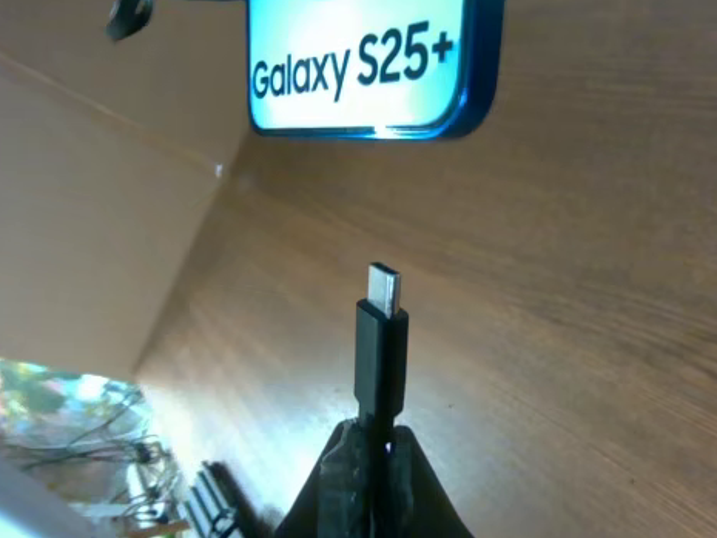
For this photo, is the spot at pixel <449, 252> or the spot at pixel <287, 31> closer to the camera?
the spot at pixel <287, 31>
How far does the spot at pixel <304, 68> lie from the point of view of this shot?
0.107 m
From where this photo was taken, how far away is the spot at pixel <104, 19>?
0.695 m
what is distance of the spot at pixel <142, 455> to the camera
2.810 m
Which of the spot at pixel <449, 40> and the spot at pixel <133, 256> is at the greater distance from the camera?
the spot at pixel <133, 256>
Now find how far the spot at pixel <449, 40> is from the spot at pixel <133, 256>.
0.844 m
